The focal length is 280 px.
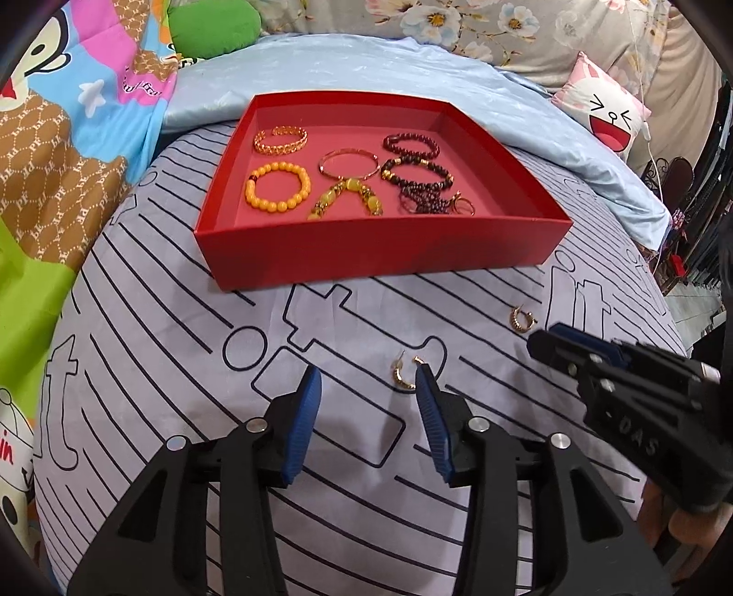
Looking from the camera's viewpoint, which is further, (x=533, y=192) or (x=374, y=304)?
(x=533, y=192)

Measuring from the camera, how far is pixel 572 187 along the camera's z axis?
0.317 meters

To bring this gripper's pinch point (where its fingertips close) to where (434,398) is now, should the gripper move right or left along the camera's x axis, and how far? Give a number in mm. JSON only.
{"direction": "right", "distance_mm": 25}

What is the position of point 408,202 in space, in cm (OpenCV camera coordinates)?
(3.4, -7.8, 21.8)

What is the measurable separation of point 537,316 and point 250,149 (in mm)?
291

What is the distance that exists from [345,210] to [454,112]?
0.216 meters

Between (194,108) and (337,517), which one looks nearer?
(337,517)

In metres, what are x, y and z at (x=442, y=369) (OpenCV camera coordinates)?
(0.041, 0.039, 0.146)

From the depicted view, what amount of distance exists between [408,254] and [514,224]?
6.9 cm

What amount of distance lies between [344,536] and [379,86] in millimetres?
475

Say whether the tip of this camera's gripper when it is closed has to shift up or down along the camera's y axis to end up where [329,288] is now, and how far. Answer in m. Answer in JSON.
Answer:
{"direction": "up", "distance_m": 0.040}

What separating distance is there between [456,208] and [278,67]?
0.441m

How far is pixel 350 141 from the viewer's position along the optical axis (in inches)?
10.66

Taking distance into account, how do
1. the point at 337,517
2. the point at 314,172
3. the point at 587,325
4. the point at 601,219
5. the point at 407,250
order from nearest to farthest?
1. the point at 337,517
2. the point at 407,250
3. the point at 587,325
4. the point at 314,172
5. the point at 601,219

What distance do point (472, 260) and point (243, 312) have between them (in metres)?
0.147

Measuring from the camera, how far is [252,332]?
5.67 inches

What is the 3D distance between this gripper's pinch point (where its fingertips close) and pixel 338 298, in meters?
0.050

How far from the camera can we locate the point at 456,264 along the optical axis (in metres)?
0.177

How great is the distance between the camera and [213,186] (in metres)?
0.137

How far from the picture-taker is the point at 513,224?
15.0cm

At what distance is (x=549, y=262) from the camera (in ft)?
0.679

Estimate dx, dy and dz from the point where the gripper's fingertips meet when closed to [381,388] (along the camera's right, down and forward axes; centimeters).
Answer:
(0.8, 1.1, 0.7)

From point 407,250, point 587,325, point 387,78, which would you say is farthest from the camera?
point 387,78

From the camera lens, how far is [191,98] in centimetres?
26.0

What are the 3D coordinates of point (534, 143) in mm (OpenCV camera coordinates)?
(257, -237, 327)

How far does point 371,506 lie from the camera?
4.10 inches

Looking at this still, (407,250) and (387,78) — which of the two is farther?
(387,78)
